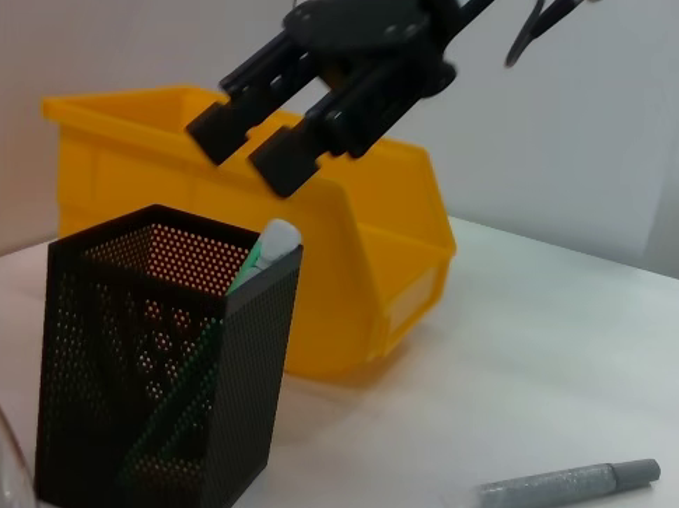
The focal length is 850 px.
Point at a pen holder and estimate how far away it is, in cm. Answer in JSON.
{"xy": [158, 456], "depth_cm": 32.0}
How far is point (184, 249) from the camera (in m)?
0.375
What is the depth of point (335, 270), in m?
0.444
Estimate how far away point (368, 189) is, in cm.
56.1
